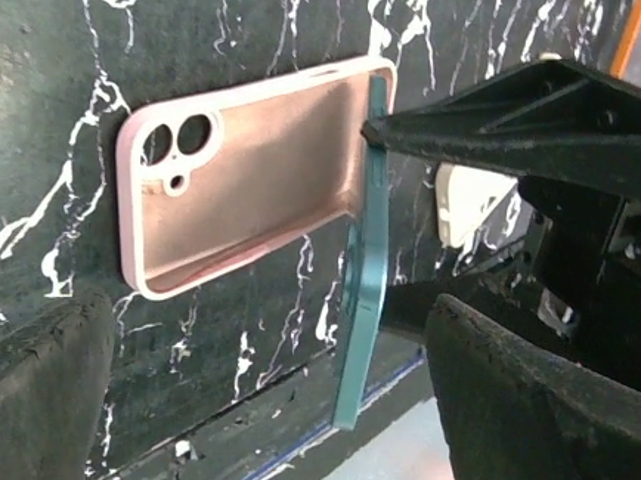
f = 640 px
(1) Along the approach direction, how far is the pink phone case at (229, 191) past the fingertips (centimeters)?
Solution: 9.5cm
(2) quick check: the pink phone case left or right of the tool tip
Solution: left
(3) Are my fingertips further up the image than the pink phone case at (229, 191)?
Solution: no
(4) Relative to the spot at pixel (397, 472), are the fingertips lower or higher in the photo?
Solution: higher
